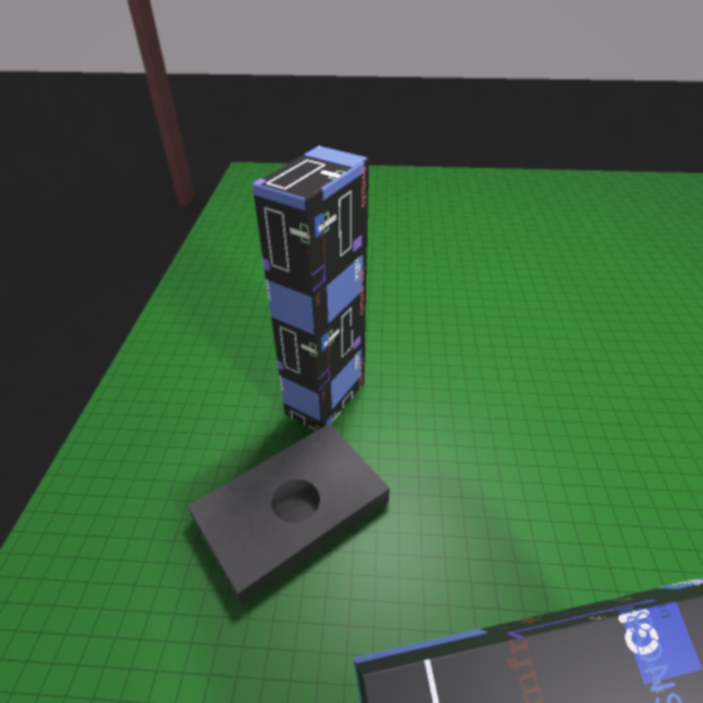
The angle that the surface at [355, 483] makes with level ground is 0°.
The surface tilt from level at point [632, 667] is 24°.
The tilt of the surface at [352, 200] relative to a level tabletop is 90°.
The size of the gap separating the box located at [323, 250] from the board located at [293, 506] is 7 mm.
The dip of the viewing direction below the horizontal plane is 43°.
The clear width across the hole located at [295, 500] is 32 mm.
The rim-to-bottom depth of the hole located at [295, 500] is 15 mm.
